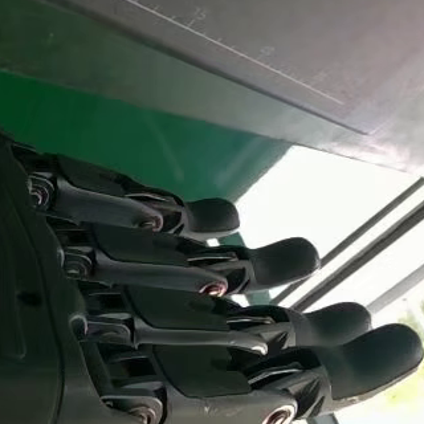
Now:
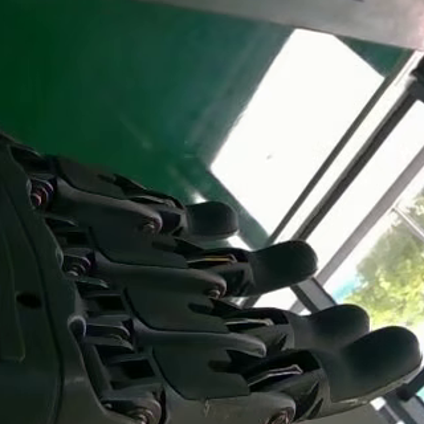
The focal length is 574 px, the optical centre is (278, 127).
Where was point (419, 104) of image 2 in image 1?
out of view
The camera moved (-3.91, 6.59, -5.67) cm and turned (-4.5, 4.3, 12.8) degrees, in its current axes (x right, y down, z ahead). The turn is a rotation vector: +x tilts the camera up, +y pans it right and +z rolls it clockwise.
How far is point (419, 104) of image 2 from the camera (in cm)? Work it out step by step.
In image 1: out of view, so can't triangulate
Estimated depth: about 276.4 cm
